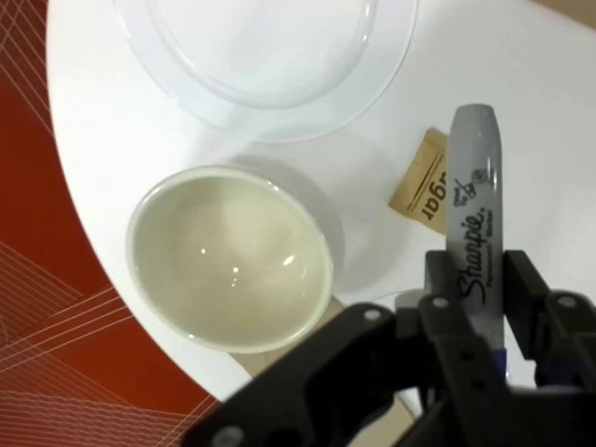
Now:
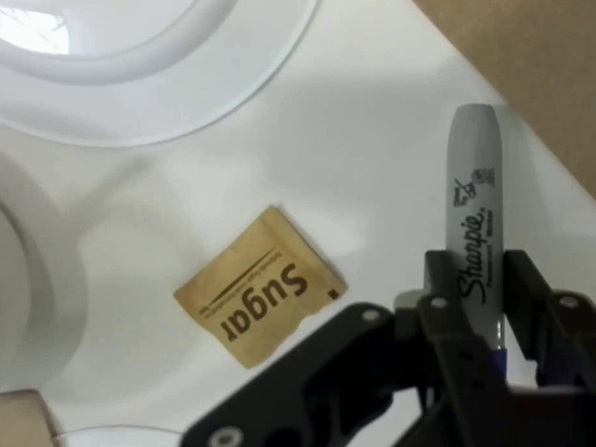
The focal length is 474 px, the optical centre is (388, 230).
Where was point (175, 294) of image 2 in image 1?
[389, 204]
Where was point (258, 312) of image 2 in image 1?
[441, 196]
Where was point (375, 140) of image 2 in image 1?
[476, 64]
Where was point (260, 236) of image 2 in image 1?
[428, 149]
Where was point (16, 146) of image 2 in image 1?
[281, 151]
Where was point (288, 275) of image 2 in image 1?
hidden
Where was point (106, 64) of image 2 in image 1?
[316, 85]
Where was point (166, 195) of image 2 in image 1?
[368, 146]
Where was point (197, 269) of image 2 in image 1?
[397, 184]
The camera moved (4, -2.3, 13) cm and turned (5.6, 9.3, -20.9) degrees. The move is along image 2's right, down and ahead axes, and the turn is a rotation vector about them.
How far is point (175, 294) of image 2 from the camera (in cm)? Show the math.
Same point in image 1: (389, 204)
Lens distortion: small
With the camera's turn undone = (389, 204) rotated by (-5.6, -9.3, 20.9) degrees = (314, 237)
Disparity in x = 314 - 175 = 139 px
Pixels from centre = 314 - 388 = -74 px
Depth = (focal length * move right - pixels from centre * move ahead) / disparity = (474 * 4 - (-74) * 13) / 139 = (1896 - (-962)) / 139 = 2858 / 139 = 20.6 cm
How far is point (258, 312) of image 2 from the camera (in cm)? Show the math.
Same point in image 1: (441, 196)
Lens distortion: small
With the camera's turn undone = (441, 196) rotated by (-5.6, -9.3, 20.9) degrees = (366, 249)
Disparity in x = 366 - 258 = 108 px
Pixels from centre = 366 - 388 = -22 px
Depth = (focal length * move right - pixels from centre * move ahead) / disparity = (474 * 4 - (-22) * 13) / 108 = (1896 - (-286)) / 108 = 2182 / 108 = 20.2 cm
